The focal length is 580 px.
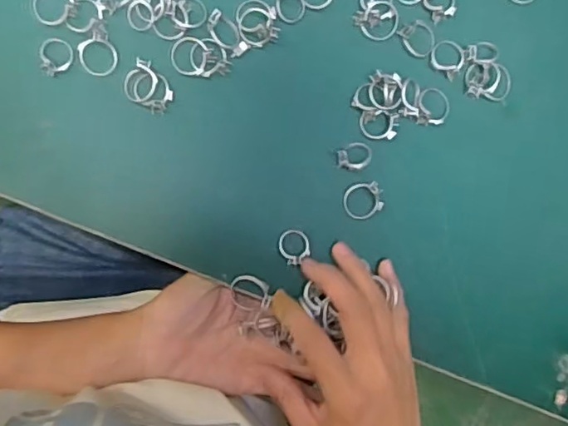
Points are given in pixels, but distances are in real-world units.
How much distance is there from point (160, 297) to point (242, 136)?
11.4cm

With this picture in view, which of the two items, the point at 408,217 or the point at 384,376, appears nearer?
the point at 384,376

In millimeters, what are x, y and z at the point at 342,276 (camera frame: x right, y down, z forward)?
(34, 37, 339)

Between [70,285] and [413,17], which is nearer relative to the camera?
[413,17]

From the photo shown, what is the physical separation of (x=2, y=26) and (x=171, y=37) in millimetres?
93

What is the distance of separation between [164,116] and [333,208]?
115 mm

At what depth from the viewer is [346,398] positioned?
319 millimetres

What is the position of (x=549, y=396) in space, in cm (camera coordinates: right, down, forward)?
(17.8, 12.3, 38.9)

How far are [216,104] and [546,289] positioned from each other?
9.60 inches

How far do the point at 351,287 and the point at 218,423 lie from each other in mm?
105

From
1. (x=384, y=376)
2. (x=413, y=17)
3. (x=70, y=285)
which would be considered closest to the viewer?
(x=384, y=376)

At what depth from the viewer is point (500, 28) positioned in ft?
1.20

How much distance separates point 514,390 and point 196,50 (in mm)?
298

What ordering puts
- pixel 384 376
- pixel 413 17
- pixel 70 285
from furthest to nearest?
pixel 70 285
pixel 413 17
pixel 384 376

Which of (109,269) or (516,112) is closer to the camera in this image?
(516,112)

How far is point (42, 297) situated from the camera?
0.42 m

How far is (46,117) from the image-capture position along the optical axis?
331 millimetres

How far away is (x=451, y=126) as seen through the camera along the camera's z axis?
1.193 feet

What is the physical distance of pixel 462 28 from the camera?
0.36 meters

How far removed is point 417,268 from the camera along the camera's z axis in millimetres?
370

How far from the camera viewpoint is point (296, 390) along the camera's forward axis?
0.35 meters

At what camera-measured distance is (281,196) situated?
35.4 cm

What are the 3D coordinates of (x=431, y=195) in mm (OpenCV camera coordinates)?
(94, -11, 368)
